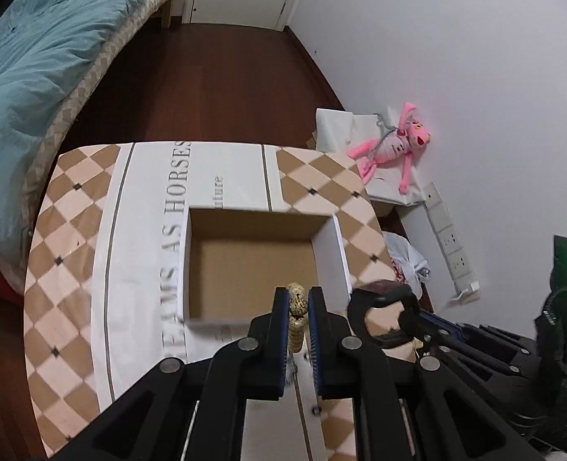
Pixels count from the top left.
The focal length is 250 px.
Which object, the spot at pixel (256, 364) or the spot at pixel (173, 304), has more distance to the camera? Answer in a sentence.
The spot at pixel (173, 304) is further away.
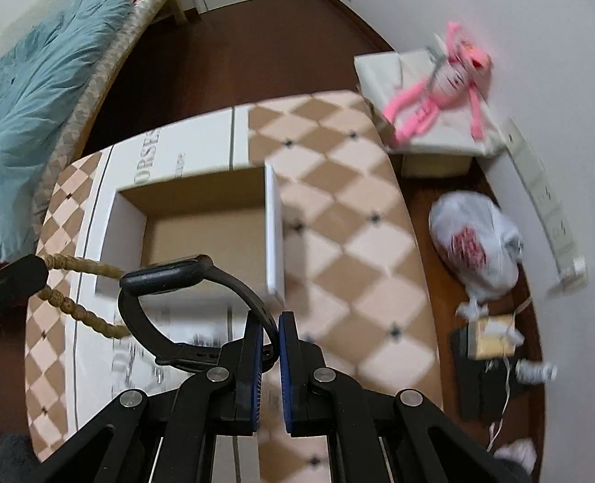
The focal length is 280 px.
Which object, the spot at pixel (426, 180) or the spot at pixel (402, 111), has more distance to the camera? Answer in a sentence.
The spot at pixel (426, 180) is further away.
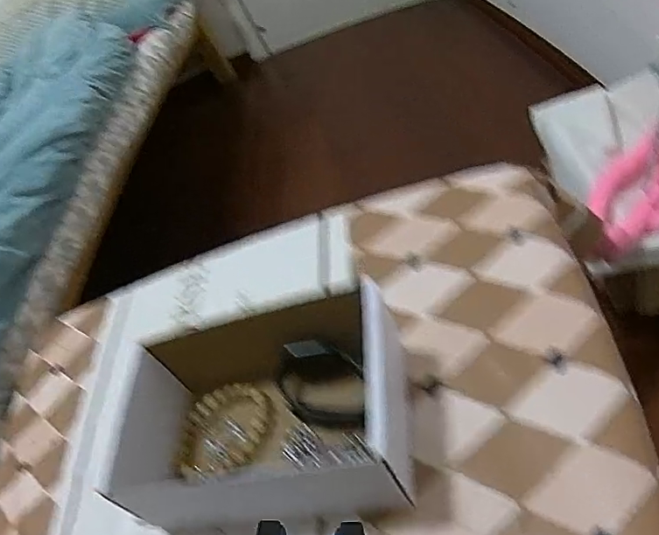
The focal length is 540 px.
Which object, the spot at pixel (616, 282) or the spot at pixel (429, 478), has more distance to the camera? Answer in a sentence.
The spot at pixel (616, 282) is further away.
